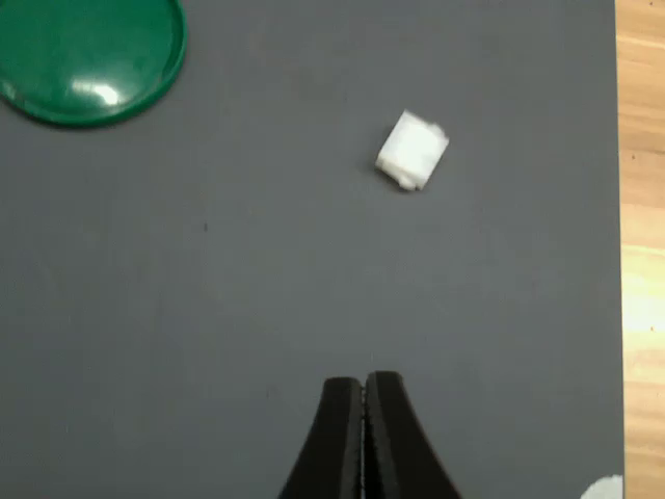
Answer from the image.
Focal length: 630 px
- A hand reaching in from which edge of the photo is more likely to knock the green lid, right or left?
- Left.
- A caption banner slides in from one edge of the photo. From which edge, top or bottom, must it come to cover the green lid before the white terminal?
- Top.
- If you spun the picture half a turn, which of the white terminal or the green lid would sit higher in the frame?
- The white terminal.
- To slide the white terminal horizontally in the image until it touches the green lid, which way does the white terminal move, right or left?
- Left.
